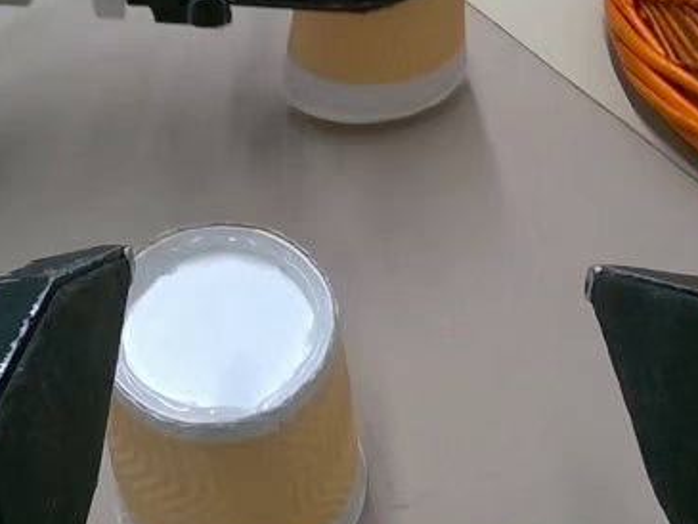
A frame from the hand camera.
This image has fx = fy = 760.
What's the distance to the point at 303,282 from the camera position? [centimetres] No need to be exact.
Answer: About 18 centimetres from the camera.
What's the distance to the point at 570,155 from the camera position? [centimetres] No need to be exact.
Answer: About 32 centimetres from the camera.
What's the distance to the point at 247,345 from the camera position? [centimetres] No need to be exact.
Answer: About 17 centimetres from the camera.
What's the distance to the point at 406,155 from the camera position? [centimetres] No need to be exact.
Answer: About 32 centimetres from the camera.
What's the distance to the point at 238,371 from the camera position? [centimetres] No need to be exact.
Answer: About 16 centimetres from the camera.
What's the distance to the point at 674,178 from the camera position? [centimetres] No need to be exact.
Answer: About 32 centimetres from the camera.
